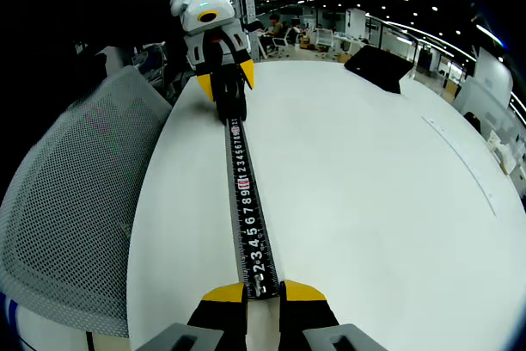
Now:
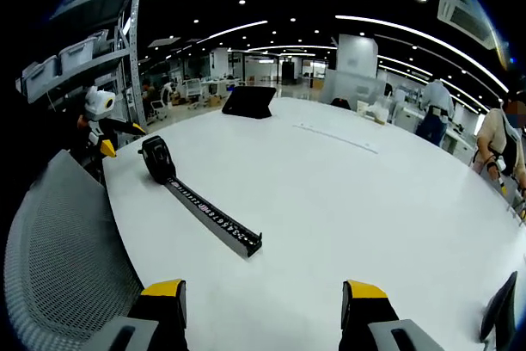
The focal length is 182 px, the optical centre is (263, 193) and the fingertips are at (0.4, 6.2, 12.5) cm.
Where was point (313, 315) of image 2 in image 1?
out of view
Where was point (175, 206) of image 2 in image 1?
[220, 160]
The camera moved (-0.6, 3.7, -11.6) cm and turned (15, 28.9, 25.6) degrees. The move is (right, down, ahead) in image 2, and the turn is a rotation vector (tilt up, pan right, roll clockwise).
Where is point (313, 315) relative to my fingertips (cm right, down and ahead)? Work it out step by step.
Same point in image 1: out of view, so can't triangulate
Estimated depth ≈ 14.8 cm
Right of the camera ≈ 4.9 cm
Down from the camera ≈ 12.2 cm
From the fingertips = (right, down, depth) − fingertips = (4.9, 12.2, 14.8) − (0.4, 6.2, 12.5) = (4.5, 6.0, 2.3) cm
Would the fingertips close on that exact spot? no
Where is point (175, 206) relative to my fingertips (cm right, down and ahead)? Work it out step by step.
Same point in image 1: (220, 160)
Lens distortion: small
Corrected for the turn = (220, 160) rotated by (-15, -28.9, -25.6) degrees = (98, 259)
Disparity in x = 98 − 175 = -77 px
Pixels from centre = 98 − 263 = -165 px
Depth = (focal length × move right − pixels from centre × move ahead) / disparity = (182 × (-0.6) − (-165) × (-11.6)) / (-77) = (-109.2 − 1914) / (-77) = -2023.2 / (-77) = 26.3 cm
Right of the camera ≈ -13.9 cm
Down from the camera ≈ 2.0 cm
From the fingertips = (right, down, depth) − fingertips = (-13.9, 2.0, 26.3) − (0.4, 6.2, 12.5) = (-14.3, -4.2, 13.8) cm
Would the fingertips close on that exact spot? no
